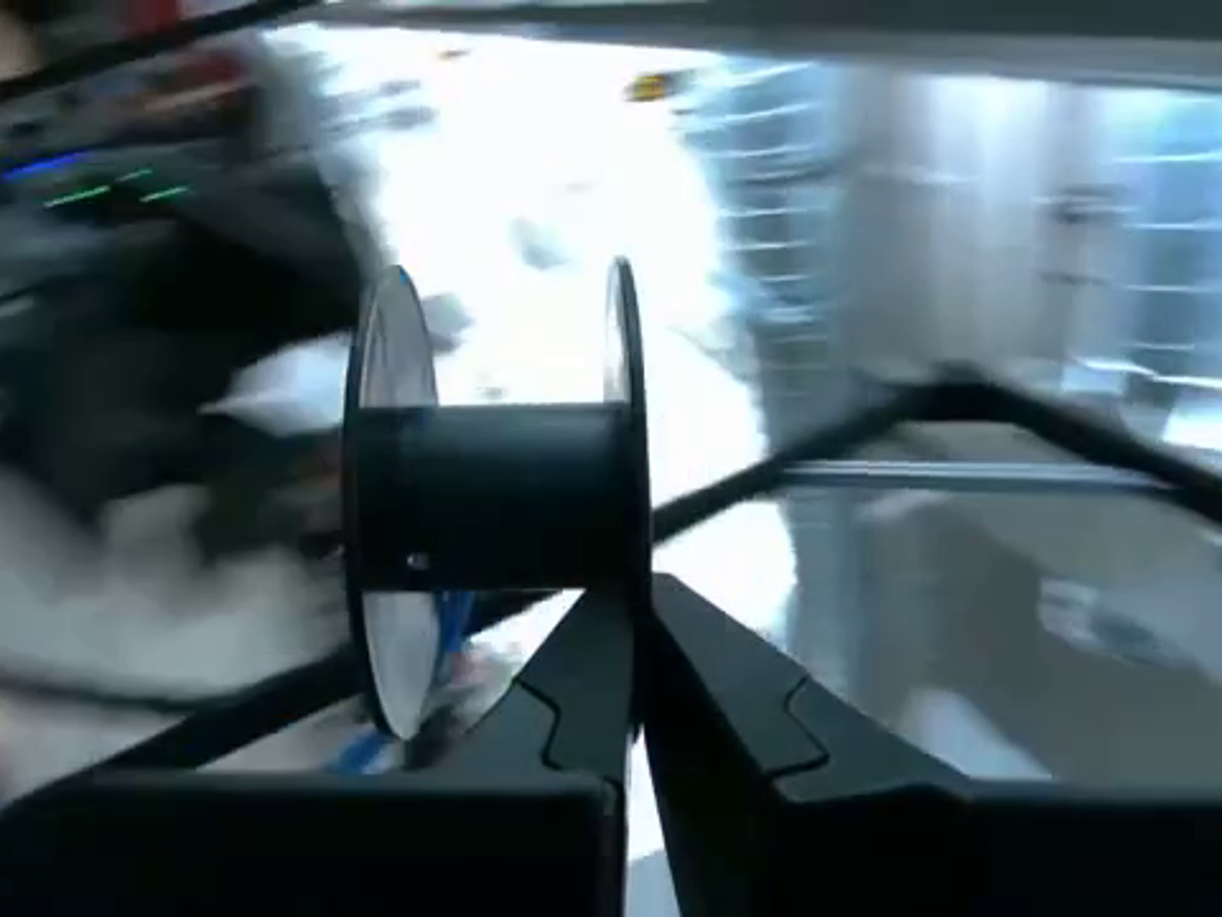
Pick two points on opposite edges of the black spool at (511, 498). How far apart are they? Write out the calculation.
Real span ~ 4.0 cm
Edge pixels: (345, 506), (648, 493)
Span in the image = sqrt((648 - 345)**2 + (506 - 493)**2) = 303 px
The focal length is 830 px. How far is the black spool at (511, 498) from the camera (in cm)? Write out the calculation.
Distance from the camera = focal length * real span / span in the image = 830 * 4.0 / 303 = 11.0 cm
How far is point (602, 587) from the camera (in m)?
0.098
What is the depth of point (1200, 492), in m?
0.712
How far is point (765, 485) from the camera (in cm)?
85.5
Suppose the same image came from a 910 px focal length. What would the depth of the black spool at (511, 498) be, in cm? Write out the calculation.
Distance from the camera = focal length * real span / span in the image = 910 * 4.0 / 303 = 12.0 cm
